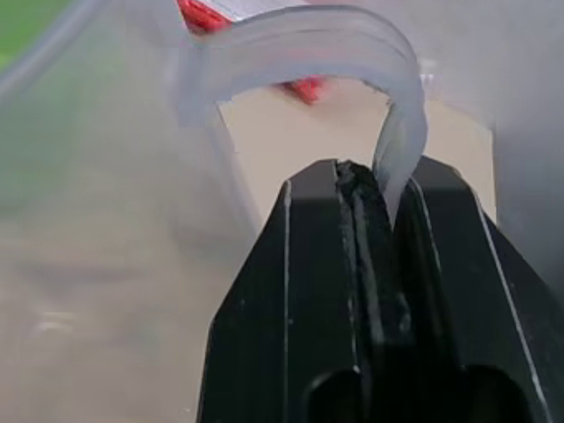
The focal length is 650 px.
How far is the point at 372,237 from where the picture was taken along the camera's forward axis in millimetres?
70

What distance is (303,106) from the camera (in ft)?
1.861

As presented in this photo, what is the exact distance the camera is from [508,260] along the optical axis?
65mm

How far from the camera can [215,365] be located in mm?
64

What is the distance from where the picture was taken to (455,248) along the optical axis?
6.5 centimetres

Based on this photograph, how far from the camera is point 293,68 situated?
7.8 cm

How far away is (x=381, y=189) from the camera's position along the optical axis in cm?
7.6

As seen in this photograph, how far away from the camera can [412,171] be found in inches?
2.96
